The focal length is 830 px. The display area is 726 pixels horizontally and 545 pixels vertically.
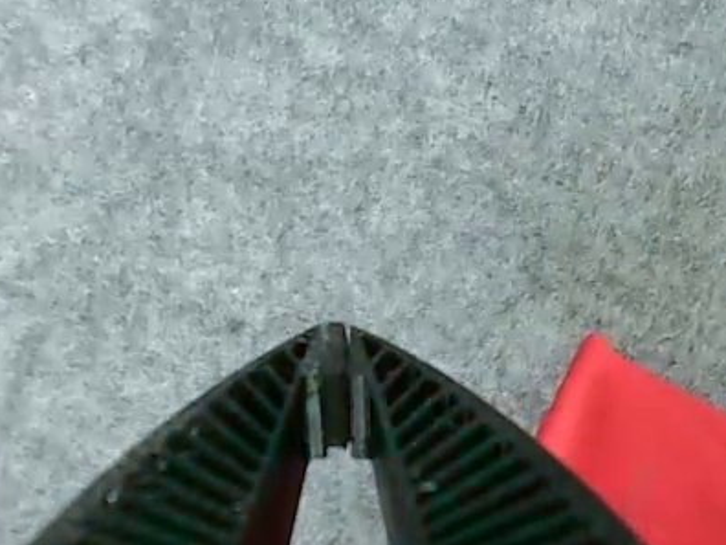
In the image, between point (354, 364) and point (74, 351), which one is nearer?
point (354, 364)

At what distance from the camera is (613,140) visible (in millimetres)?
203

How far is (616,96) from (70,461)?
0.515 ft

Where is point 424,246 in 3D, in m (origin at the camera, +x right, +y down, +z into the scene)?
(0.015, -0.006, 0.203)

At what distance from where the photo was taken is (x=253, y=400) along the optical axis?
0.112 meters

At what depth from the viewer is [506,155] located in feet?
0.662

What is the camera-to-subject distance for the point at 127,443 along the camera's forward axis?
7.97 inches

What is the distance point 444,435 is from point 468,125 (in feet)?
0.370

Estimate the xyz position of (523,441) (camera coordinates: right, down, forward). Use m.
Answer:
(0.019, 0.020, 0.101)

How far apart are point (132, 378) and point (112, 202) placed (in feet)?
0.137

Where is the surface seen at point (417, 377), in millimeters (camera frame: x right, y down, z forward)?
(7, 14, 116)

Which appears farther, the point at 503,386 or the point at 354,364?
the point at 503,386

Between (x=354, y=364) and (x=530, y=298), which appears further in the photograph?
(x=530, y=298)

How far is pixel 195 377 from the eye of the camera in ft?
0.662

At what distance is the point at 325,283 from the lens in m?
0.202

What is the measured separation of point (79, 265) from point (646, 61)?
14.4cm

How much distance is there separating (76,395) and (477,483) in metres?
0.133

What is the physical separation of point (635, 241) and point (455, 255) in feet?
0.147

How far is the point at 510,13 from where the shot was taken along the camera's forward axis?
0.646 ft

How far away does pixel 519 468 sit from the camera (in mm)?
96

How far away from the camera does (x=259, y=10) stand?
0.628 ft
